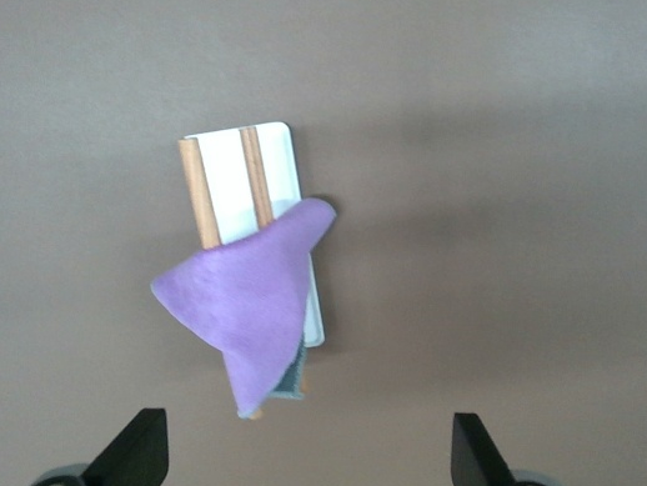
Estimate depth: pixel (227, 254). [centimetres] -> Around 37.2 centimetres.
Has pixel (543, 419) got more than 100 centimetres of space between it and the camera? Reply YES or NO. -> NO.
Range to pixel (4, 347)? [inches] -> Around 21.1 inches.
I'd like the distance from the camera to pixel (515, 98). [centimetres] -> Around 47.6 centimetres.
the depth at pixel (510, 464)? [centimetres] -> Around 58.7 centimetres.
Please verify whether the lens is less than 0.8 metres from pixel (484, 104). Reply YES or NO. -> YES.
